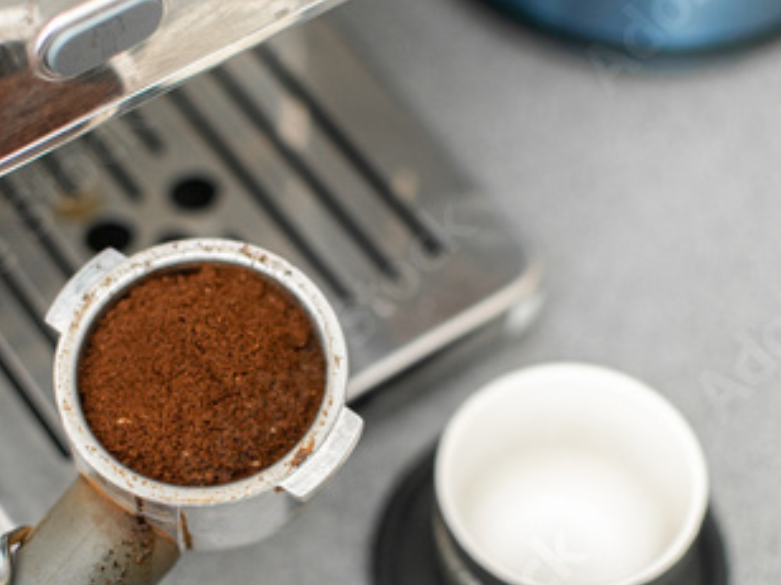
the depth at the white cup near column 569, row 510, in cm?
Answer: 65.2
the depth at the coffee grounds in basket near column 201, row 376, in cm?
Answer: 51.3
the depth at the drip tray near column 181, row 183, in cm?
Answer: 69.4
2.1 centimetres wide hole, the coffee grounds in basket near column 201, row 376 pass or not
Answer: no
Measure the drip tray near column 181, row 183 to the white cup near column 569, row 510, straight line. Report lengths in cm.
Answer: 16.0
